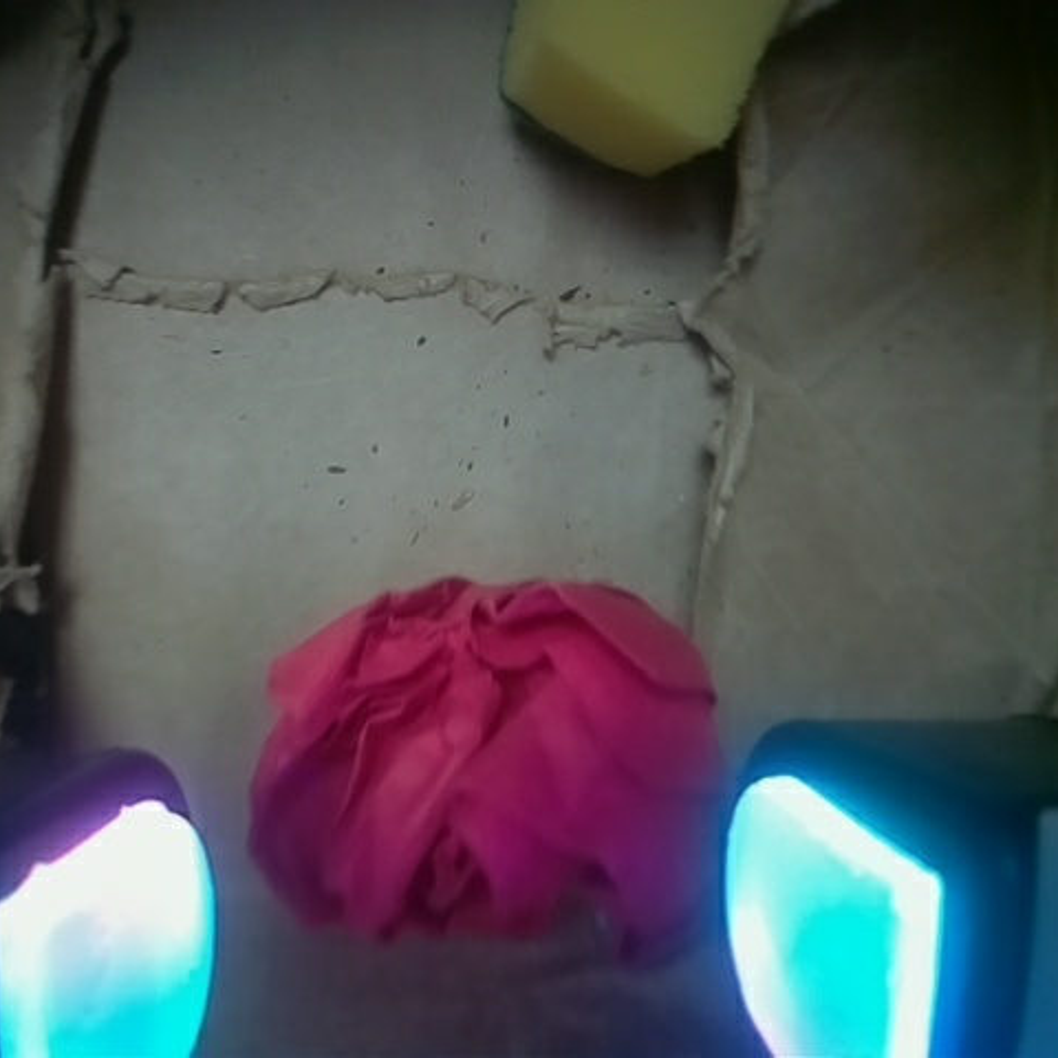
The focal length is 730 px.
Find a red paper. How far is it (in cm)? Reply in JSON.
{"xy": [483, 750], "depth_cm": 7.9}
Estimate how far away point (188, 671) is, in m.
0.115
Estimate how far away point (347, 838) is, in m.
0.082
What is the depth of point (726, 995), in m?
0.108
